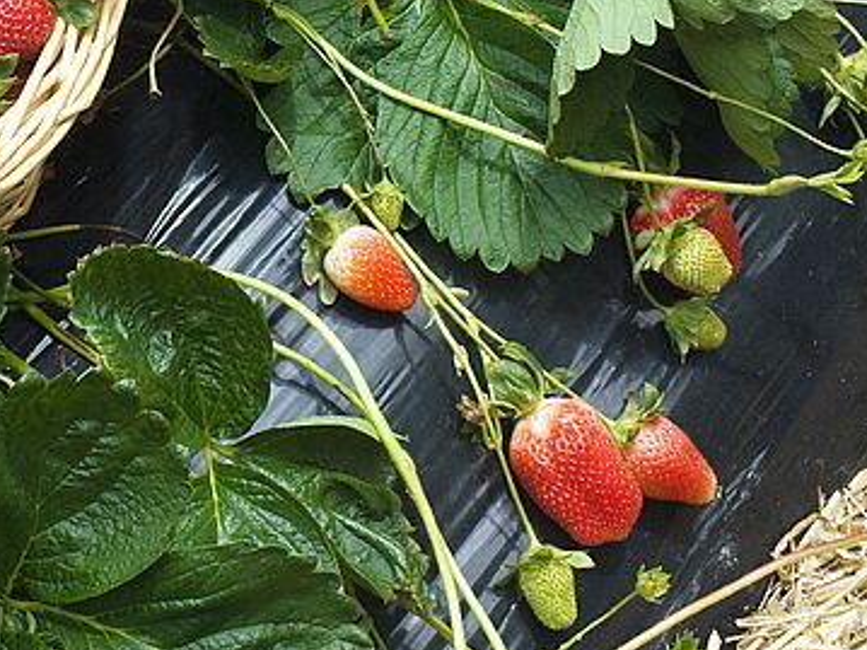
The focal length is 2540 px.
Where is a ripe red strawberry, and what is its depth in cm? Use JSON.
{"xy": [575, 472], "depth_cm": 75.7}
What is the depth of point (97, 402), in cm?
64.0
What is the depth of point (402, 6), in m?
0.833
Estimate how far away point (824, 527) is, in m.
0.839
